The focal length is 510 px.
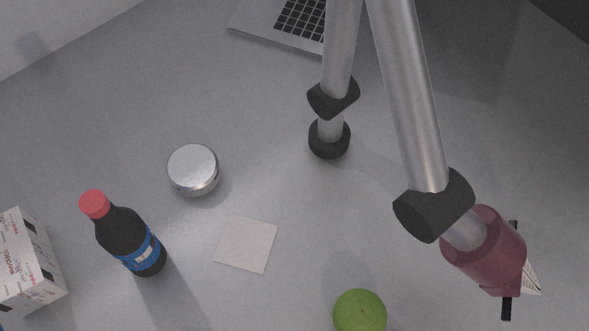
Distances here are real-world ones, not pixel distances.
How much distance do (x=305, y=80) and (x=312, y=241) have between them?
305 mm

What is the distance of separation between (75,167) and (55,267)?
17.7 cm

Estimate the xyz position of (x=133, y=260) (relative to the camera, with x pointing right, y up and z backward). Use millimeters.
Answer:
(-218, -129, -688)

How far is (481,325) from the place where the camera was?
2.397ft

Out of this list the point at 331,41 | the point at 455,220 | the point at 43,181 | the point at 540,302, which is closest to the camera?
the point at 455,220

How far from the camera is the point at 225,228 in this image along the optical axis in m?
0.798

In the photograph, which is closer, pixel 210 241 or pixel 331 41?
pixel 331 41

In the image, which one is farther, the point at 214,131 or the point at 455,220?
the point at 214,131

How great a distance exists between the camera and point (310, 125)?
0.845 metres

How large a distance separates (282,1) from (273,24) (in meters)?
0.060

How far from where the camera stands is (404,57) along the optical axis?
1.451 feet

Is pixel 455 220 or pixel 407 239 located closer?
pixel 455 220

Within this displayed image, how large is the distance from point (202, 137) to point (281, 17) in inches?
11.37

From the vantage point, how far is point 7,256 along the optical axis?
701 mm

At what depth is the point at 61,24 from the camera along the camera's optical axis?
930mm

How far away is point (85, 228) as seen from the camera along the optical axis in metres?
0.803

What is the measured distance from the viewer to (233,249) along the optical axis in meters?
0.783

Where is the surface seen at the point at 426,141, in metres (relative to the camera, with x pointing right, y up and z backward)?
(0.119, 0.021, -0.458)

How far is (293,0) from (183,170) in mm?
417

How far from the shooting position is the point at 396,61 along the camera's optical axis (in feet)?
1.459

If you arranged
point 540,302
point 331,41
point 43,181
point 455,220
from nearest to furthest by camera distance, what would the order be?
point 455,220 → point 331,41 → point 540,302 → point 43,181

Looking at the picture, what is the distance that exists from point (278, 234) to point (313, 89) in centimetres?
23.5

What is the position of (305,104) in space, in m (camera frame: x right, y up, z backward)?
(0.020, 0.108, -0.901)
